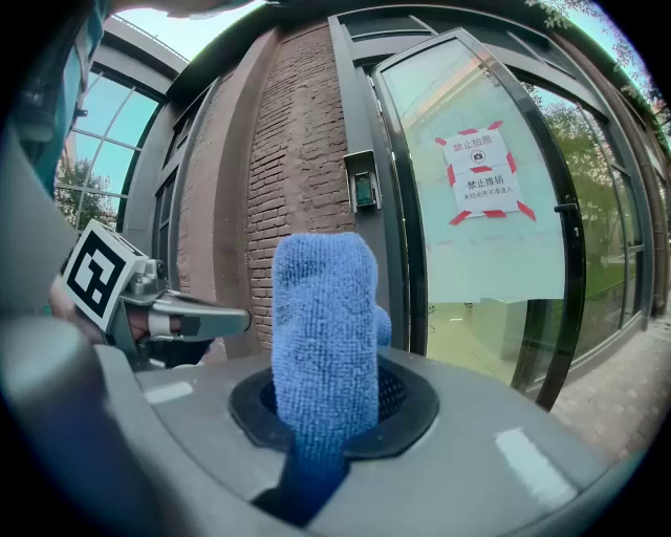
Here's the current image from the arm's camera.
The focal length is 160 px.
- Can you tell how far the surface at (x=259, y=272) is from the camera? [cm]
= 100.3
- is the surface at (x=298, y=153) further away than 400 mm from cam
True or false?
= True
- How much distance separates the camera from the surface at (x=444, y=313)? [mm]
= 680
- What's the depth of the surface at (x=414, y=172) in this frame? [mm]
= 716
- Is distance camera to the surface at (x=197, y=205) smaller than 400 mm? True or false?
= False
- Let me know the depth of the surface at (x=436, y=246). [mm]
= 678
